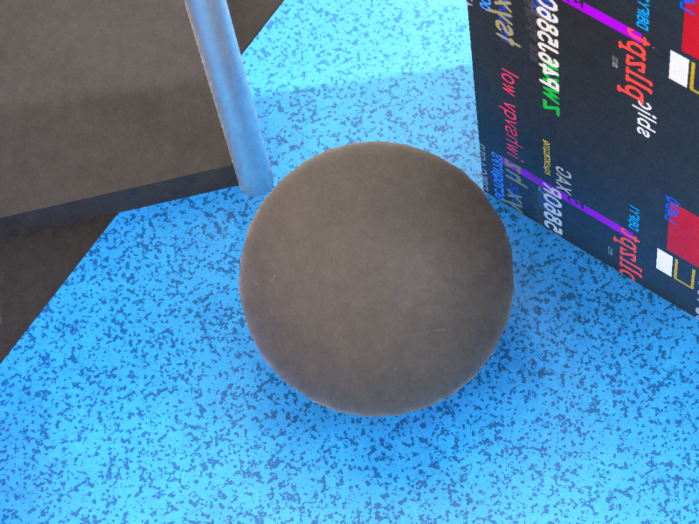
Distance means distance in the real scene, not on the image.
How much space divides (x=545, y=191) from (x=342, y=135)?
6.6 cm

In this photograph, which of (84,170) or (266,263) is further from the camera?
(84,170)

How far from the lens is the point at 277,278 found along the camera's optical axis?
18.54 inches

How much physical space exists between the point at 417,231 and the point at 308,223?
2.5cm

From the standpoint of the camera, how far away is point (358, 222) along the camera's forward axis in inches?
18.28

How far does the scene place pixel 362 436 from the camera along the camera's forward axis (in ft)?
1.68

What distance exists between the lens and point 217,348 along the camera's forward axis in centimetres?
52.8

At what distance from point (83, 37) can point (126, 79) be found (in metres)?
0.02

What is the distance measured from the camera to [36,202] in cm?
54.1

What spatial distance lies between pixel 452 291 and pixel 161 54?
0.444 feet

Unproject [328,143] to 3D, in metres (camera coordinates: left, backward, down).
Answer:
(0.006, -0.553, -0.032)

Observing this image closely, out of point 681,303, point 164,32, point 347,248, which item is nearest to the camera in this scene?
point 347,248

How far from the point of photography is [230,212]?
1.793 feet

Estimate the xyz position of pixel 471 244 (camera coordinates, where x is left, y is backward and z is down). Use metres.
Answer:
(-0.028, -0.471, -0.004)

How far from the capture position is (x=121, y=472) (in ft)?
1.69

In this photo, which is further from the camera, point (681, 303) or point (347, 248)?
point (681, 303)

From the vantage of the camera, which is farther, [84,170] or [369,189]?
[84,170]

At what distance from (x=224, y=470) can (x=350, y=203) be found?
3.37 inches

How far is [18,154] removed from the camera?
549 mm

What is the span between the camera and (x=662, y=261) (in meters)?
0.50

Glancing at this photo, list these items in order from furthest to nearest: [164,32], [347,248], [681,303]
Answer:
1. [164,32]
2. [681,303]
3. [347,248]

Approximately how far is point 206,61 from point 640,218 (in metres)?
0.11

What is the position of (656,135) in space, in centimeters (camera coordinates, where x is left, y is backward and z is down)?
(-6.9, -45.6, -2.8)
